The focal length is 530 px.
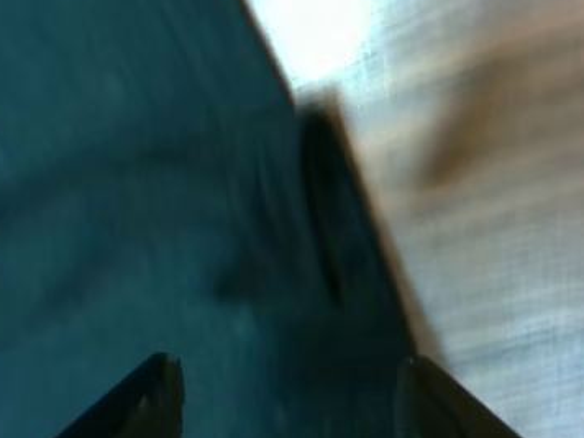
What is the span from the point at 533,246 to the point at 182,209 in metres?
0.087

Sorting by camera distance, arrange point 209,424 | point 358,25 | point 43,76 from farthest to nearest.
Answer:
point 209,424
point 43,76
point 358,25

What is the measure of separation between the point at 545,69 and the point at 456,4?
23mm

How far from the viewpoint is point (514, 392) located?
0.138 meters

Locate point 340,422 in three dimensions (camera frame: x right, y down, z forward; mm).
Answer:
(14, 57, 154)

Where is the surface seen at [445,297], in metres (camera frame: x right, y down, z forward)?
(0.038, 0.019, 0.133)

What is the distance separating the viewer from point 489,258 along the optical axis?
0.418ft

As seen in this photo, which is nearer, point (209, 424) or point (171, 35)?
point (171, 35)

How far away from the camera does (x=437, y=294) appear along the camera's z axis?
0.134 m

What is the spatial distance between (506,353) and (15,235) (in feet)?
0.461

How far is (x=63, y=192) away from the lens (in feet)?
0.487

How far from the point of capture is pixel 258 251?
0.141m

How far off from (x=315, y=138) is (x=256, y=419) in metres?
0.086

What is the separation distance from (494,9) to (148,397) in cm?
9.9

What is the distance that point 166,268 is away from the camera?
0.149 meters

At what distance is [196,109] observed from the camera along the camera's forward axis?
131mm

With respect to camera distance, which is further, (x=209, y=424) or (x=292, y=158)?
(x=209, y=424)

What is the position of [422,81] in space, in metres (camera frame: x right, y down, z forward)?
(0.029, -0.031, 0.117)

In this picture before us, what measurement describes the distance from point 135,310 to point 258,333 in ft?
0.123

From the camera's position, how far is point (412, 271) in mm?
133

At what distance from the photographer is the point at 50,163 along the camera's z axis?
0.146 m

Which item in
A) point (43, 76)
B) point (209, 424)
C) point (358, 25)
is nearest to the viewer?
point (358, 25)

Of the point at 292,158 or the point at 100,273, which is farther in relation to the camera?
the point at 100,273
